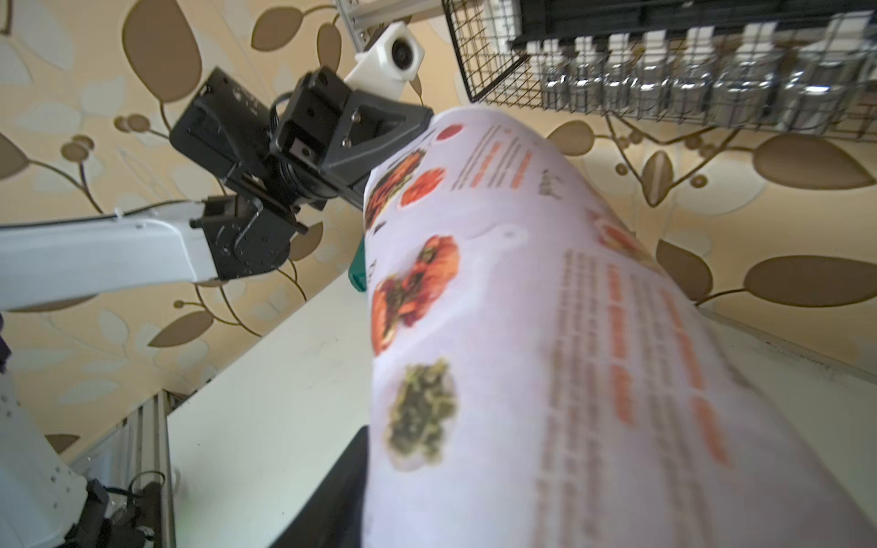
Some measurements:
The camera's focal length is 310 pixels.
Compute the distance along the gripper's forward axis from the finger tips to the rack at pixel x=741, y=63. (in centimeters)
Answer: 13.4 centimeters.
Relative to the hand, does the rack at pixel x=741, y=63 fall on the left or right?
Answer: Right.
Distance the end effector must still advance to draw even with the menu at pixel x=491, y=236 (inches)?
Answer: 0.6 inches.
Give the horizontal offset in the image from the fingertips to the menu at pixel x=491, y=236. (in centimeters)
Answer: Right 1.2 centimeters.
